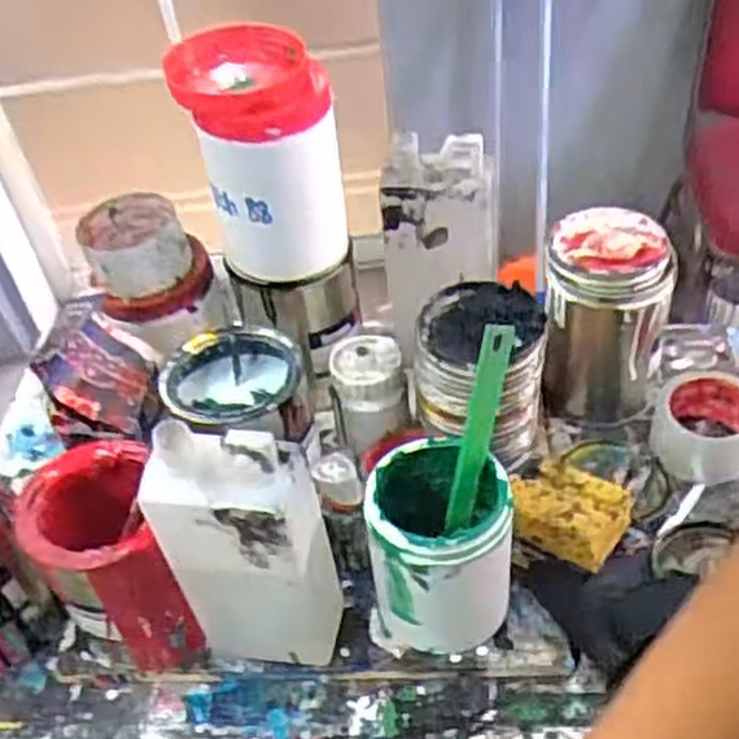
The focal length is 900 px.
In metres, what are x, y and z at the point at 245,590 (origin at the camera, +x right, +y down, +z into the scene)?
(-0.085, 0.154, 0.613)

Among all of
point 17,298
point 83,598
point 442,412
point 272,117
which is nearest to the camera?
point 83,598

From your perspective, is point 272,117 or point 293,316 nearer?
point 272,117

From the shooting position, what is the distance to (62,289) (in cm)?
244.6

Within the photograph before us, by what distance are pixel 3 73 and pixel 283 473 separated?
1.856m

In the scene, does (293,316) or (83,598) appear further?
(293,316)

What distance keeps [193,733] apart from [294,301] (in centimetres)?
37.0

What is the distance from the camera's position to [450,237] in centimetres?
80.7

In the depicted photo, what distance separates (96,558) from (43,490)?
0.077m

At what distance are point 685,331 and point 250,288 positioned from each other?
0.445 meters

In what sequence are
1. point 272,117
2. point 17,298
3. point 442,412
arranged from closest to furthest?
point 272,117, point 442,412, point 17,298

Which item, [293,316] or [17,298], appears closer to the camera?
[293,316]

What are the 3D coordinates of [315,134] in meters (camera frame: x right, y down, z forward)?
(-0.035, -0.160, 0.692)

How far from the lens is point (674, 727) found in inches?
15.61

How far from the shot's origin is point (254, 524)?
546mm

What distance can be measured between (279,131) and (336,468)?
238 mm

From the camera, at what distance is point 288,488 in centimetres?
54.9

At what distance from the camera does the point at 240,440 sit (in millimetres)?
535

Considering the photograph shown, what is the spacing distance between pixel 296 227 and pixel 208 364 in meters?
0.129

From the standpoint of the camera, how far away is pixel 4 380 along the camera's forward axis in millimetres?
2389

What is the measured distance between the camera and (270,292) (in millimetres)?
802

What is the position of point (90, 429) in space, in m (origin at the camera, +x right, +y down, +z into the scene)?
(-0.209, 0.051, 0.705)

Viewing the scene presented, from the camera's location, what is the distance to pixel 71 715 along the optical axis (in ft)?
2.218
